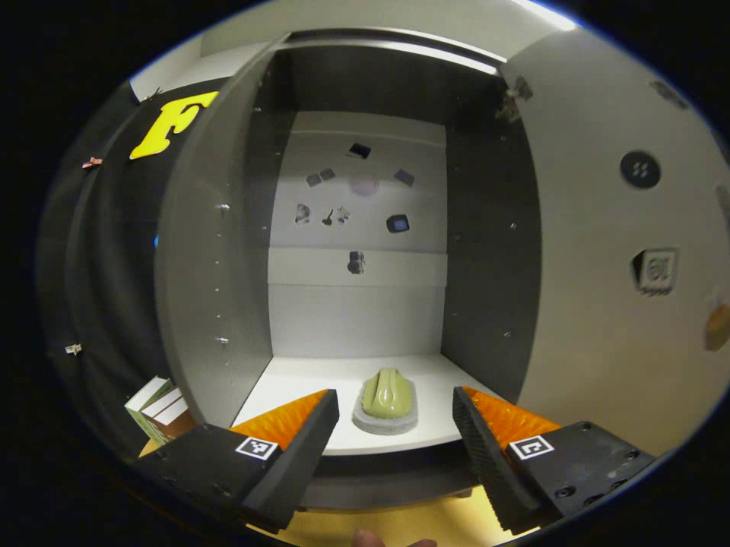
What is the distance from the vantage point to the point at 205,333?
0.20 metres

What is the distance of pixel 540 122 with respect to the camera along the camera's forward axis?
7.28 inches

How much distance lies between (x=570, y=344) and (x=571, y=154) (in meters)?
0.23

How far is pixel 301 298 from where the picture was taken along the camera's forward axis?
0.46 m

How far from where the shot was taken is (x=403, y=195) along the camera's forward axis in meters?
0.49

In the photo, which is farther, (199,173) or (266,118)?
(266,118)

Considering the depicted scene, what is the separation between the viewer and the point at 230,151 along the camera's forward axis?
0.713ft

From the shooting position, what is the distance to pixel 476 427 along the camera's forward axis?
0.08 meters

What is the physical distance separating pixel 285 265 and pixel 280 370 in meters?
0.22

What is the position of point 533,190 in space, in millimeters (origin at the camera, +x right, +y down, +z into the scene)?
(203, -119, 230)

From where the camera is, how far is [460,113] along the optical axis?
15.93 inches

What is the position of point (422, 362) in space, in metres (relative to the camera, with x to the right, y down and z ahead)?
(0.113, 0.207, 0.454)

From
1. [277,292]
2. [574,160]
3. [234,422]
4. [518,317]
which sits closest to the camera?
[574,160]

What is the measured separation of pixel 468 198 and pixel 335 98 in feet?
1.24

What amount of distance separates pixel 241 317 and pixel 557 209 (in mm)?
422

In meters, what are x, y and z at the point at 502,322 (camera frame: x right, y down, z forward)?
(0.193, 0.080, 0.299)

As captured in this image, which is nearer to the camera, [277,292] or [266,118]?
[266,118]

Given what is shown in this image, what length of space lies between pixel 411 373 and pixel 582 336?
0.31 metres

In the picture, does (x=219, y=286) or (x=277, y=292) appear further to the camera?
(x=277, y=292)

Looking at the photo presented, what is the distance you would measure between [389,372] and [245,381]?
0.685 ft

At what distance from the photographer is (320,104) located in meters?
0.42

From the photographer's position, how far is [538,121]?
187mm

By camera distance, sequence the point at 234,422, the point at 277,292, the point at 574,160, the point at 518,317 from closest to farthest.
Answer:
the point at 574,160, the point at 234,422, the point at 518,317, the point at 277,292
